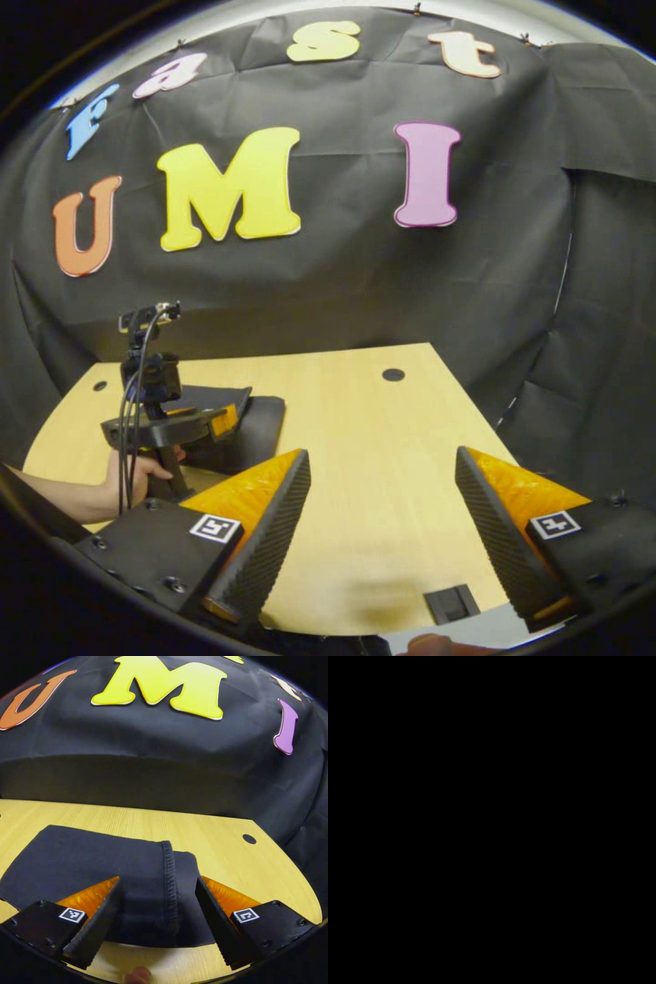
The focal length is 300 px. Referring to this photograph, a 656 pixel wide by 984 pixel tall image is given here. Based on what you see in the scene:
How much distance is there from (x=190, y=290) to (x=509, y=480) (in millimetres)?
780

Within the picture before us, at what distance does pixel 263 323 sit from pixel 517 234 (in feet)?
2.421

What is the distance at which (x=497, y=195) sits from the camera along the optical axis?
0.595 m

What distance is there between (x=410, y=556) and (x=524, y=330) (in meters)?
0.789

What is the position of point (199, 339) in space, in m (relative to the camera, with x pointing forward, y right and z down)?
(0.772, -0.365, 0.033)

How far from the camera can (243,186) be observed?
1.976 ft

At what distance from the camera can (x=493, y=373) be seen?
0.841 m

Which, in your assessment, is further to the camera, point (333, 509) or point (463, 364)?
point (463, 364)

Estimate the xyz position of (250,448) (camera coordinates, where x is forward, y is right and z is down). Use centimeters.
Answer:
(47.2, -14.5, 23.8)

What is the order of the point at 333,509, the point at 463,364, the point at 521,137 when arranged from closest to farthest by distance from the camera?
1. the point at 333,509
2. the point at 521,137
3. the point at 463,364

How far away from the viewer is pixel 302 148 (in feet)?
1.858

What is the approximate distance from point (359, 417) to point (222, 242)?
0.550 metres

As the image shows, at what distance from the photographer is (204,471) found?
1.420 ft

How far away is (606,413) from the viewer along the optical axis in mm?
516

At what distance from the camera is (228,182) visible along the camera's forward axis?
59.7cm

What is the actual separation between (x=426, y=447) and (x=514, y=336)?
56.1 centimetres

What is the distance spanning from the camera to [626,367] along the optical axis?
46.2 centimetres

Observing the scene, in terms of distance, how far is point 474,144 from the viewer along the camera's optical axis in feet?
1.754

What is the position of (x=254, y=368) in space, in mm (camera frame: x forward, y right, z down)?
(750, -195, 118)

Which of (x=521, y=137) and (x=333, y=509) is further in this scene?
(x=521, y=137)

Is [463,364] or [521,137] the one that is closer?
[521,137]

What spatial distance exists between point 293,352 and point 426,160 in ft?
2.151

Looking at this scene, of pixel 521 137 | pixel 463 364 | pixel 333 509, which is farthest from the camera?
pixel 463 364
